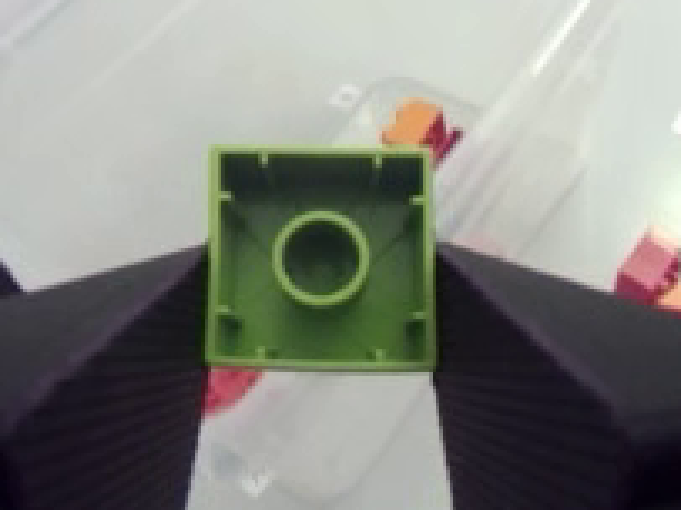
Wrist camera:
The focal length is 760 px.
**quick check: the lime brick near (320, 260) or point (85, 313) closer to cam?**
The nearer one is point (85, 313).

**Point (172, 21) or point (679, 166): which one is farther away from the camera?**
Point (679, 166) is further away.

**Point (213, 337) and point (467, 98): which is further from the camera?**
Point (467, 98) sits farther back.

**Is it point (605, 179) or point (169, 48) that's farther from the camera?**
My answer is point (605, 179).

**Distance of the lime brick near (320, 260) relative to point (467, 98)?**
approx 35.2 cm

